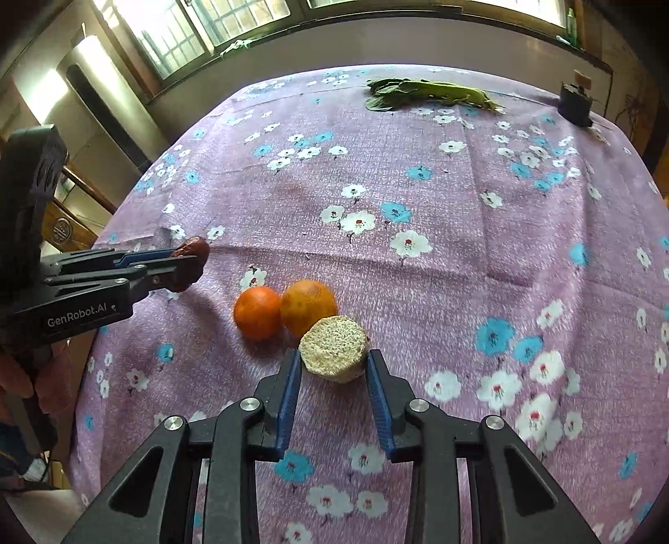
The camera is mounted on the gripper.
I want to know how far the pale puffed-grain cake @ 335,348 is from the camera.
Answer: 0.116m.
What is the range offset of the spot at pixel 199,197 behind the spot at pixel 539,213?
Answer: 0.116m.
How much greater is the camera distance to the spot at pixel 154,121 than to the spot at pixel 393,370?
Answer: 1.174m.
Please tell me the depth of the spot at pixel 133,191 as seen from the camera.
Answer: 0.373m.
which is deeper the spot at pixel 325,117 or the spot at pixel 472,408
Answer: The spot at pixel 325,117.
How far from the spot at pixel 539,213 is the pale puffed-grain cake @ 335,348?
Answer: 0.189m.
